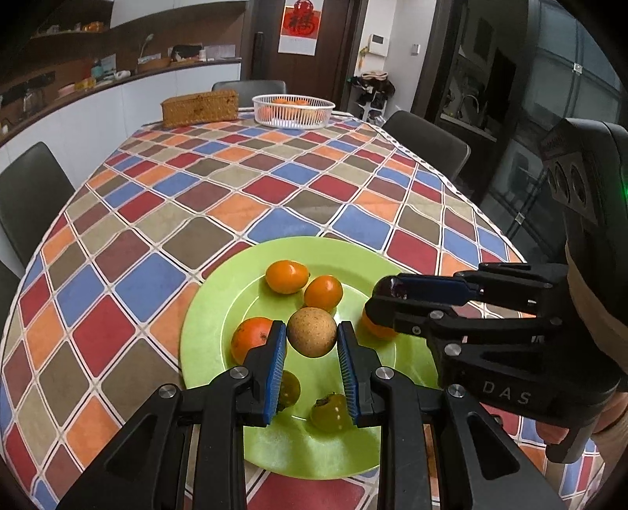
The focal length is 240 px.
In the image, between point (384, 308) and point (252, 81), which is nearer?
point (384, 308)

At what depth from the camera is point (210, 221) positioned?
28.1 cm

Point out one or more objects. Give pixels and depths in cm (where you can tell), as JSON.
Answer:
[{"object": "white basket", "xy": [293, 110], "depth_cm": 58.1}, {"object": "green plate", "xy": [220, 298], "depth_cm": 19.2}, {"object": "checked tablecloth", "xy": [236, 188], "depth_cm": 34.2}, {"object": "orange fruit", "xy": [377, 330]}, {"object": "wicker box", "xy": [200, 106], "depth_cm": 56.6}, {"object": "round tan-brown fruit", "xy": [312, 332], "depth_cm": 10.9}]

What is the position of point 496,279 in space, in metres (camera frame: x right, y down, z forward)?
(0.114, 0.008, 0.117)

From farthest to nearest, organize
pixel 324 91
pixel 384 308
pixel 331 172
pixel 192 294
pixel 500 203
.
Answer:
1. pixel 324 91
2. pixel 500 203
3. pixel 331 172
4. pixel 192 294
5. pixel 384 308

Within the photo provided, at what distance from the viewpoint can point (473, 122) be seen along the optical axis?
2.019 m

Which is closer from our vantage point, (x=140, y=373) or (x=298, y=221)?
(x=140, y=373)

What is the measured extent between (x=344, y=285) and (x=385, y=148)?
21.14 inches

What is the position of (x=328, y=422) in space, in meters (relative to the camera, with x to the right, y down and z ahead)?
(0.011, 0.099, 0.131)

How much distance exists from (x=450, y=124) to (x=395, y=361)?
7.205 feet

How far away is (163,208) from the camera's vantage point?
0.962 feet

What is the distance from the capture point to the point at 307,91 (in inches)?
70.98

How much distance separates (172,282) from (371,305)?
19.0 centimetres

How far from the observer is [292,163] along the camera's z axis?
0.425 metres

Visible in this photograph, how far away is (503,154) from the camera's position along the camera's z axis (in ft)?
2.994

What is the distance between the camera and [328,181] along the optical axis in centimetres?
39.1

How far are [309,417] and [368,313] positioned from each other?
86 millimetres

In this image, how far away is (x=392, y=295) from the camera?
14.8 cm
